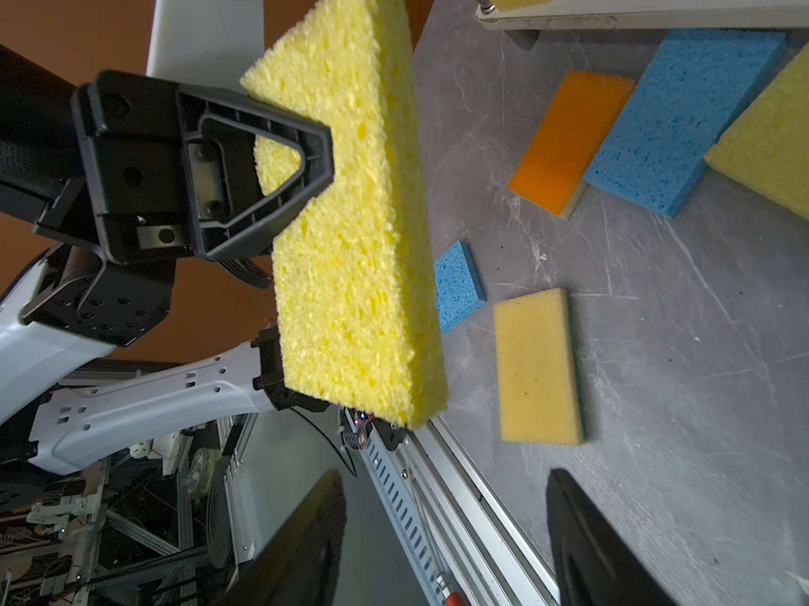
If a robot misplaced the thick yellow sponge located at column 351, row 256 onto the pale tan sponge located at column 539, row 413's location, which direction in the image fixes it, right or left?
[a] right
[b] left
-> b
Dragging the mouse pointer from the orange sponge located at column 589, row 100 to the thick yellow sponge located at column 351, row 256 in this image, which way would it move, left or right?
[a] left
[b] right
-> a
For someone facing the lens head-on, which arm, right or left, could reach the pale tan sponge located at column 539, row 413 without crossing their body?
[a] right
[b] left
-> b
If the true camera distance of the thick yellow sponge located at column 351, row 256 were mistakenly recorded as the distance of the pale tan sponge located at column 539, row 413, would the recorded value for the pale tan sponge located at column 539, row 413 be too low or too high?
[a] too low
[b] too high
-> a
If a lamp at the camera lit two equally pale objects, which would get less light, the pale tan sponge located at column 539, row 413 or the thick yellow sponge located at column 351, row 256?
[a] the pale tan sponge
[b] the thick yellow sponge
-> a
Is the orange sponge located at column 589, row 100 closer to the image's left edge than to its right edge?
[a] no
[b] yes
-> a
